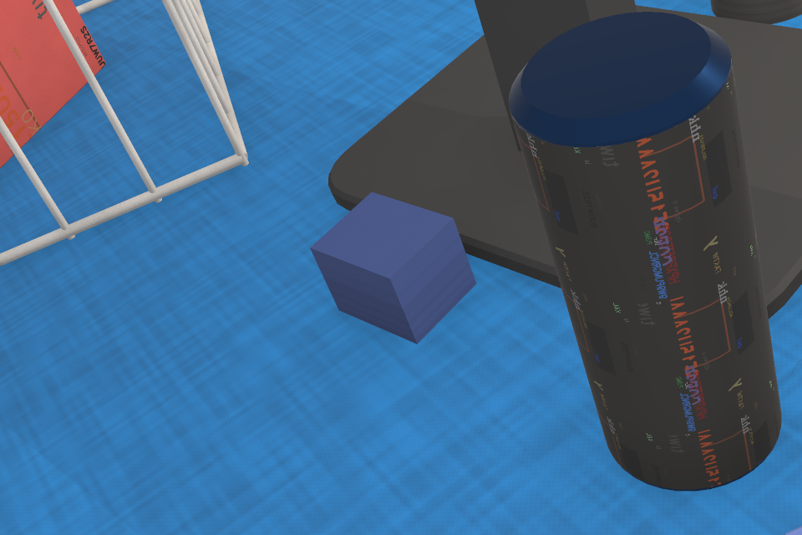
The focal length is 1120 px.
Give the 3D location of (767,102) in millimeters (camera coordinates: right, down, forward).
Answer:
(145, -65, 444)

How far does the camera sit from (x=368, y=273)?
40.4cm

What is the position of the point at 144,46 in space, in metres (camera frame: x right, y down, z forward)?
(-0.160, -0.138, 0.697)

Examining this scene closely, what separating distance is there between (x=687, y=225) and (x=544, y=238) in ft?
0.520

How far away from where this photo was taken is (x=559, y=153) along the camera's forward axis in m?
0.257

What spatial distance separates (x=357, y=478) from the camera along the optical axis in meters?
0.374

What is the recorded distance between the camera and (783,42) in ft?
1.547

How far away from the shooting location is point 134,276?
1.661 feet

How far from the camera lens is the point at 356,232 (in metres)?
0.421

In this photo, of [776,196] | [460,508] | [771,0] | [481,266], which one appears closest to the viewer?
[460,508]

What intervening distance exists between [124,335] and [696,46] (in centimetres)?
29.5

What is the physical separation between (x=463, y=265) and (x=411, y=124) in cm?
11.3

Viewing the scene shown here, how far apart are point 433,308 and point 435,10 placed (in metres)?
0.252

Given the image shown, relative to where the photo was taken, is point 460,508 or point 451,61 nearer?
point 460,508

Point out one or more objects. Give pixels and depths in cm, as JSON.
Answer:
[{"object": "can", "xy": [655, 242], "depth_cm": 26.6}]

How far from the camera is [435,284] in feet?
1.354

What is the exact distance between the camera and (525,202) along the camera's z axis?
0.442 m

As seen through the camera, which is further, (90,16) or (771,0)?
(90,16)
